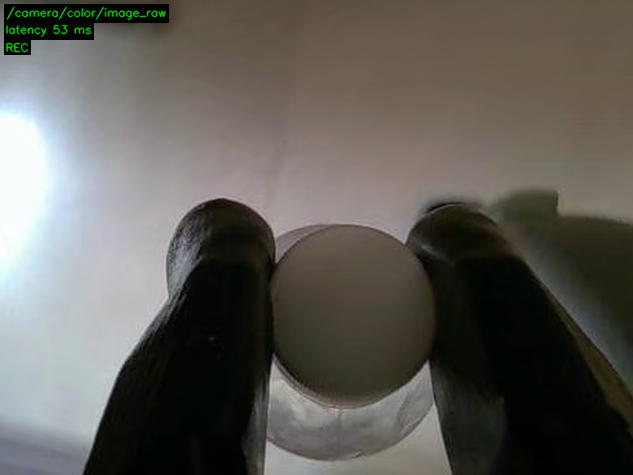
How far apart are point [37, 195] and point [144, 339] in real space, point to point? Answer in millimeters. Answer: About 788mm.
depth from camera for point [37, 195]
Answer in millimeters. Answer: About 762mm.
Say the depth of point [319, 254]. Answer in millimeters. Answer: About 90mm.
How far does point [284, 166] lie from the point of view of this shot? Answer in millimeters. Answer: About 674mm.
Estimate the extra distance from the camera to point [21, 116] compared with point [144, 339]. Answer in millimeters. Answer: About 692mm.
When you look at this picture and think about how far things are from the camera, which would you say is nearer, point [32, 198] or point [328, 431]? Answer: Point [328, 431].
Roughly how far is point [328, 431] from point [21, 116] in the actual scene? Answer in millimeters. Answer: About 801mm.
